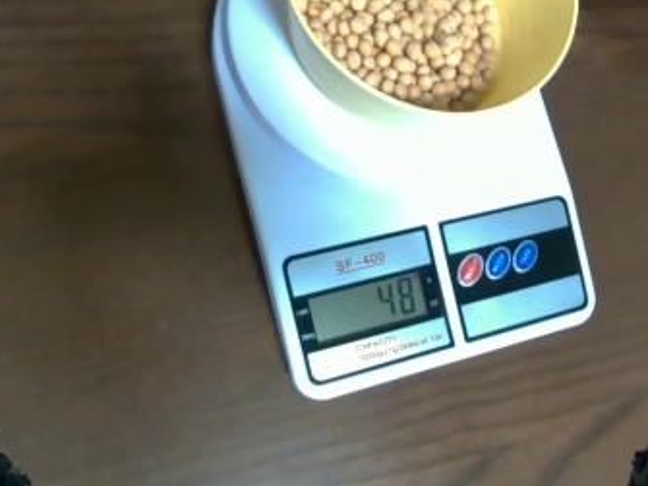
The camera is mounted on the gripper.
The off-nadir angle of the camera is 18°.
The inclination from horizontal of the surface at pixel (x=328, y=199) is 4°.
